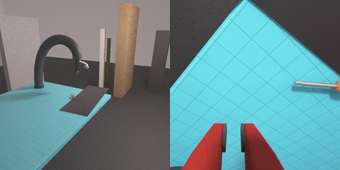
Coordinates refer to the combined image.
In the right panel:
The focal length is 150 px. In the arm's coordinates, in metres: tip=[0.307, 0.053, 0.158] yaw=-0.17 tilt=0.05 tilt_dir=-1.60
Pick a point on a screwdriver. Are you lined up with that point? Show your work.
Screwdriver: pixel (337, 86)
Spot straight below the gripper: (233, 47)
Gap right in the image: about 0.150 m
Gap up in the image: about -0.050 m
Image right, in the arm's axes = (cos(yaw), sin(yaw)) = (cos(-0.17), sin(-0.17)) = (0.986, -0.169)
Image up, in the arm's axes = (-sin(yaw), cos(yaw)) = (0.169, 0.986)
Move = gap right * image right + gap up * image up = 0.150 * (0.986, -0.169) + (-0.050) * (0.169, 0.986) = (0.139, -0.075) m
Goal = tip + move = (0.307, 0.053) + (0.139, -0.075) = (0.446, -0.022) m
Distance to move = sqrt(0.139^2 + (-0.075)^2) = 0.158 m
Lined up (within 0.02 m)? 0.158 >= 0.02, so no
